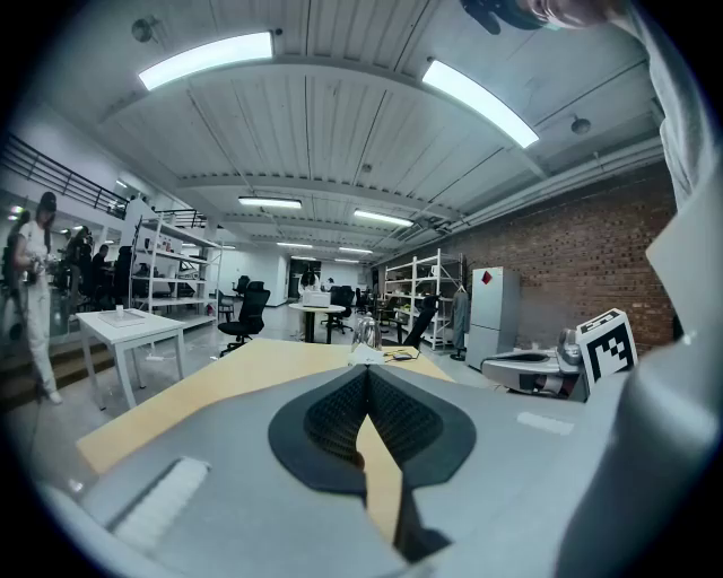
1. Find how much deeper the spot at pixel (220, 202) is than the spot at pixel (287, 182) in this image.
Roughly 0.67 m
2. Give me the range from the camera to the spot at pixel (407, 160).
Roughly 1.98 m
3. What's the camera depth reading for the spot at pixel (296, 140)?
Roughly 1.65 m
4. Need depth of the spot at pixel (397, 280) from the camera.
Roughly 4.61 m
